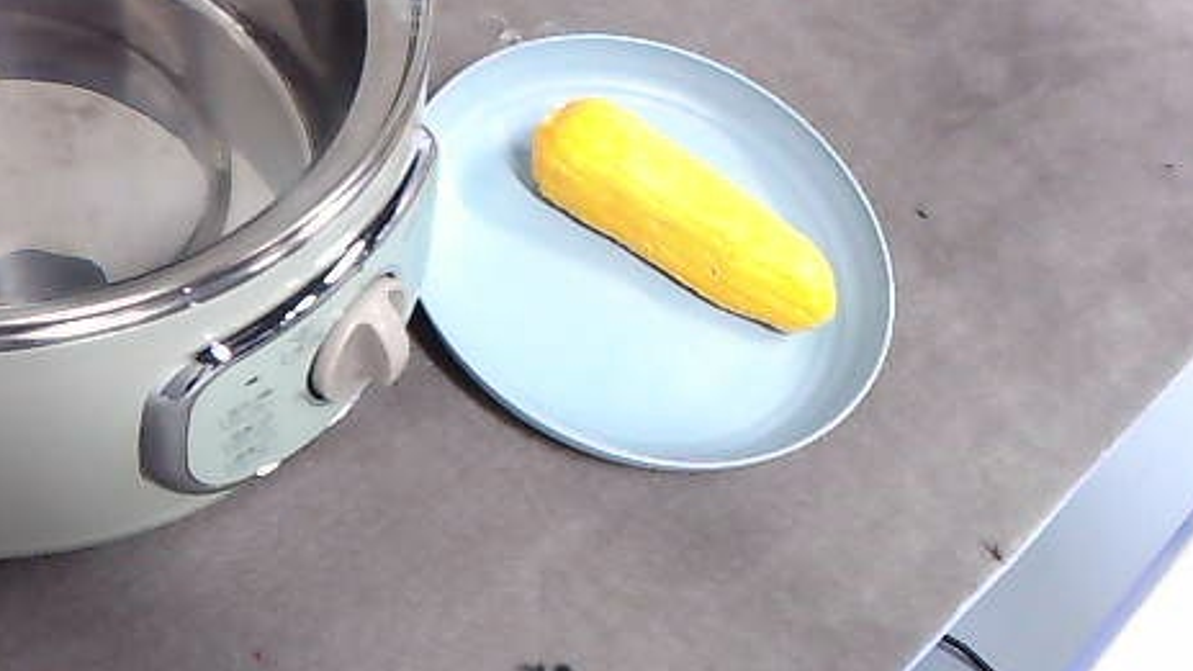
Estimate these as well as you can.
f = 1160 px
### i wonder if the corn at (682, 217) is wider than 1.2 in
yes

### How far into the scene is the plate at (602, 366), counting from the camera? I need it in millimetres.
435 mm

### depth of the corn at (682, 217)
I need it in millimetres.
443 mm

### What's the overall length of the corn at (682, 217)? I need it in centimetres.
13.7 cm

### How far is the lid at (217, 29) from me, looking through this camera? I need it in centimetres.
39.6 cm

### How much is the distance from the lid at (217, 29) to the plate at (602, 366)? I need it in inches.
6.9 in

